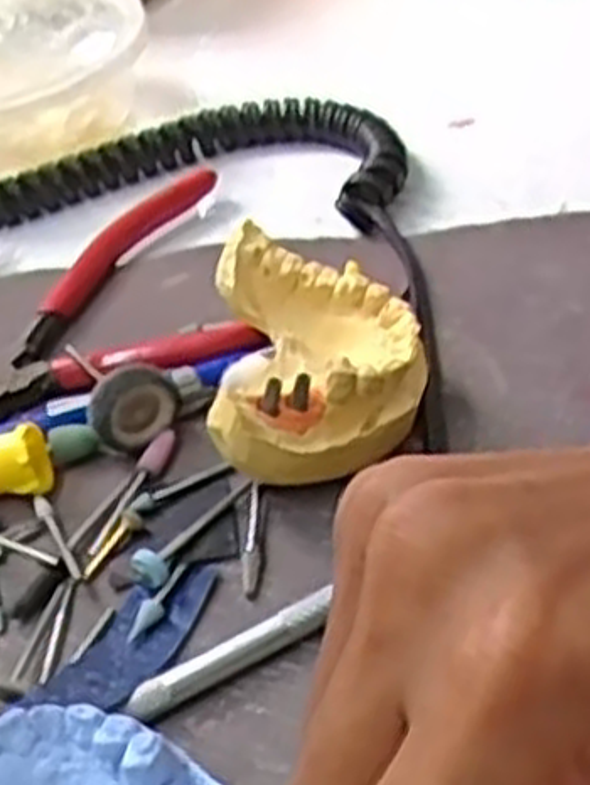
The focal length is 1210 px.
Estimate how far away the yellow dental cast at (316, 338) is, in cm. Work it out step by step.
Endpoints: (259, 226), (261, 485)
Real span ≈ 6.9 cm
Span in the image = sqrt((261 - 259)^2 + (485 - 226)^2) = 259 px
Distance = focal length * real span / span in the image = 1210 * 6.9 / 259 = 32.2 cm
